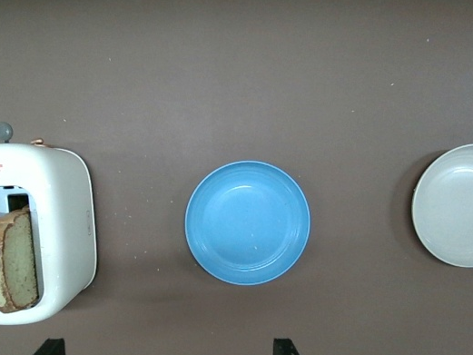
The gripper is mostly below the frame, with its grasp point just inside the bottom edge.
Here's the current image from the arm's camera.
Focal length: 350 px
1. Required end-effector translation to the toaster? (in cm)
20.9 to the left; 8.3 up; 25.5 forward
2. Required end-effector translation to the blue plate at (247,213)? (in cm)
9.8 to the right; 2.4 up; 41.3 forward
